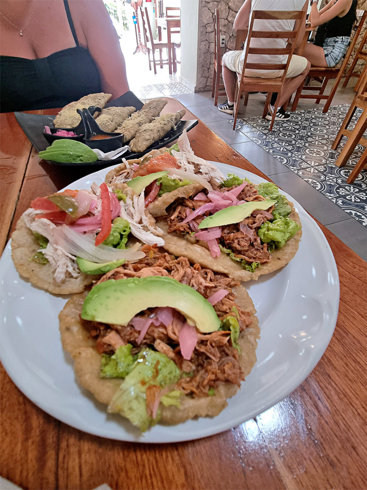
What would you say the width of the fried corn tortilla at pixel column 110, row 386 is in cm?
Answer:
12.0
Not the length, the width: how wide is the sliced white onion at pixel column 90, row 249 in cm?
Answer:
1.9
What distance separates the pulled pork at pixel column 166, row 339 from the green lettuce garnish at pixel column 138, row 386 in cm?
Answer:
3.8
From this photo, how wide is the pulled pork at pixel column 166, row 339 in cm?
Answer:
8.1
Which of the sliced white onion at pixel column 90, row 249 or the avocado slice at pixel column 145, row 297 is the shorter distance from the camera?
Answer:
avocado slice
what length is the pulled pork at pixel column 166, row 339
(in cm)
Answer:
11.4
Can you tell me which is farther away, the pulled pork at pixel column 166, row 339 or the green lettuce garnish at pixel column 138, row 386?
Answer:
pulled pork
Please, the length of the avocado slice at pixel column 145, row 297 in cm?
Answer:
8.7
